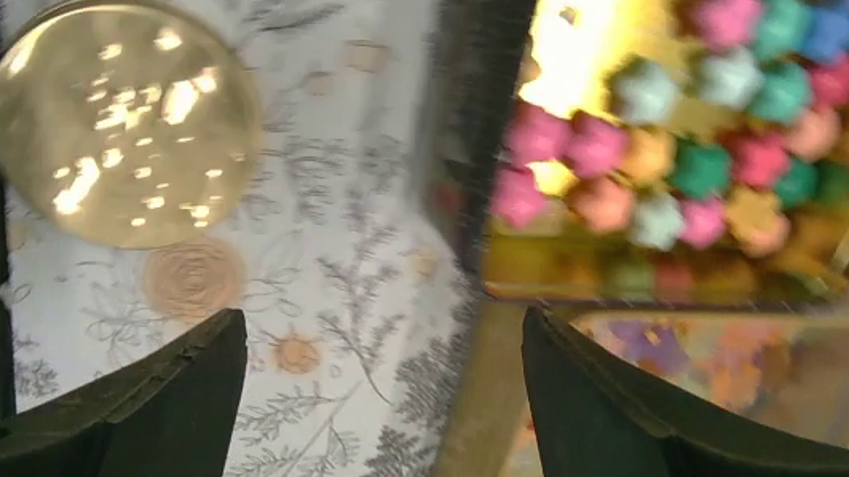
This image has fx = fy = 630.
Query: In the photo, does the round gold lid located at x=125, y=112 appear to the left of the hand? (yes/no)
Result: Yes.
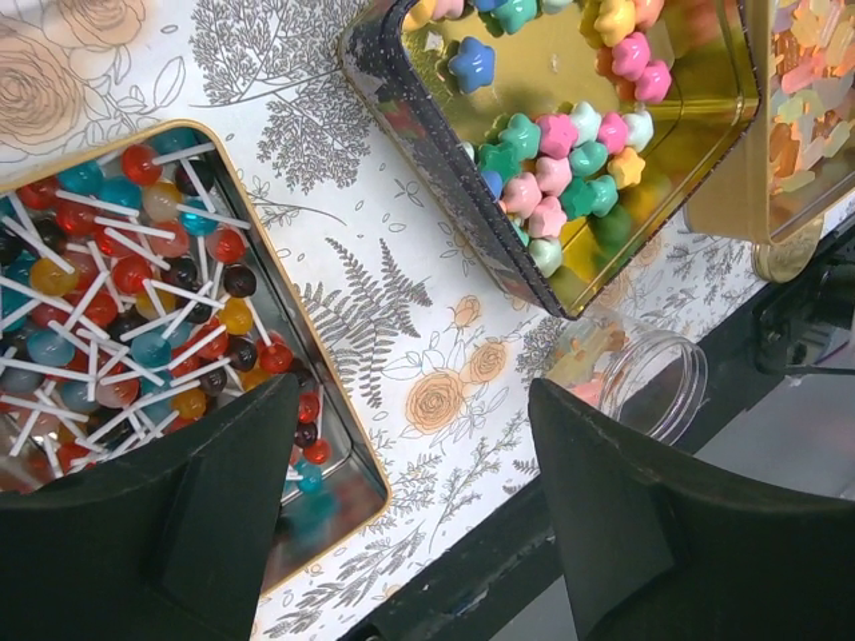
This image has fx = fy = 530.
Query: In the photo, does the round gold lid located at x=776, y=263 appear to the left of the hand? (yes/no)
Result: No.
